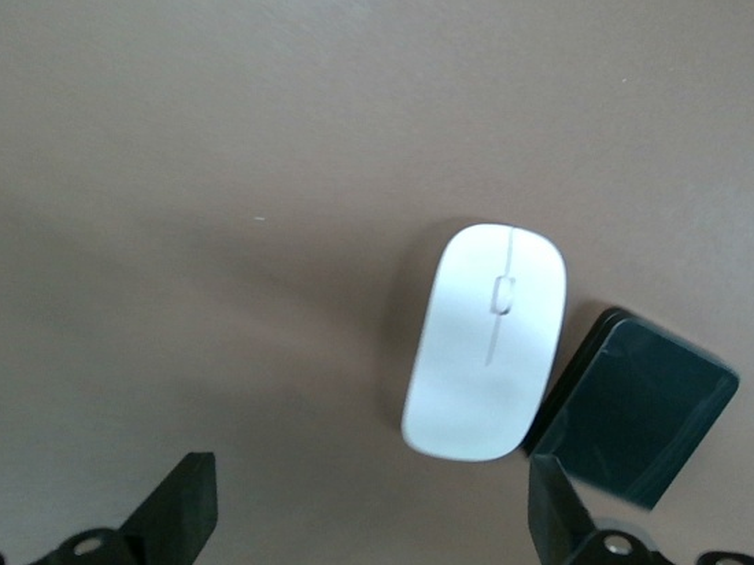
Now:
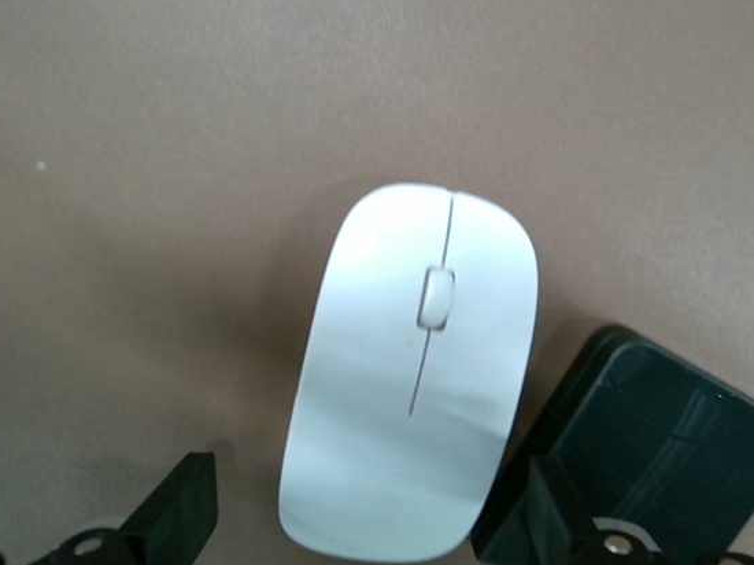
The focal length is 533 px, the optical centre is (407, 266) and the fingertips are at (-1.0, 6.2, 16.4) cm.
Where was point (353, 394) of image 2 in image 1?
[452, 353]
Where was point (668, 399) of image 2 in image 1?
[649, 359]
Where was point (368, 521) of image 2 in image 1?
[459, 431]
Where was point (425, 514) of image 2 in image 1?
[493, 430]
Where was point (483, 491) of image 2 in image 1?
[530, 415]
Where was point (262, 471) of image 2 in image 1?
[390, 398]
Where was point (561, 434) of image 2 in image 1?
[576, 384]
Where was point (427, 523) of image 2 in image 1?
[493, 435]
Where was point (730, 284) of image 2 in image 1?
[696, 277]
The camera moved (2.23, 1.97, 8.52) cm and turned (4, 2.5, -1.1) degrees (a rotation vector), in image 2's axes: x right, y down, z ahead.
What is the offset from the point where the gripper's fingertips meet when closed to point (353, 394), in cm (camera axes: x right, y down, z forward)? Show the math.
Same point in image 1: (452, 353)
Lens distortion: small
Without the rotation = (452, 353) rotated by (-4, -2.5, 1.1) degrees = (427, 392)
Parallax in x = 427 - 353 = 74 px
Pixels from centre = 427 - 407 = 20 px
Depth = (focal length * move right - pixels from centre * move ahead) / parallax = (533 * 2.23 - 20 * 8.52) / 74 = (1188.59 - 170.4) / 74 = 1018.19 / 74 = 13.8 cm
Right of the camera = (x - centre x) * depth / focal length = (353 - 407) * 13.8 / 533 = -1.4 cm
Down from the camera = (y - centre y) * depth / focal length = (394 - 266) * 13.8 / 533 = 3.3 cm
Offset = (right, down, depth) - fingertips = (-1.4, 3.3, 13.8) - (-1.0, 6.2, 16.4) = (-0.4, -2.9, -2.6) cm
Would closing now pinch that exact spot? no
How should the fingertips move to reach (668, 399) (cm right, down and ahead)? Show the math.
Same point in image 1: (649, 359)
Lens distortion: small
Without the rotation = (649, 359) rotated by (-4, -2.5, 1.1) degrees = (623, 400)
Parallax in x = 623 - 668 = -45 px
Pixels from centre = 623 - 407 = 216 px
Depth = (focal length * move right - pixels from centre * move ahead) / parallax = (533 * 2.23 - 216 * 8.52) / (-45) = (1188.59 - 1840.32) / (-45) = -651.73 / (-45) = 14.5 cm
Right of the camera = (x - centre x) * depth / focal length = (668 - 407) * 14.5 / 533 = 7.1 cm
Down from the camera = (y - centre y) * depth / focal length = (399 - 266) * 14.5 / 533 = 3.6 cm
Offset = (right, down, depth) - fingertips = (7.1, 3.6, 14.5) - (-1.0, 6.2, 16.4) = (8.1, -2.6, -1.9) cm
Would closing now pinch that exact spot? no
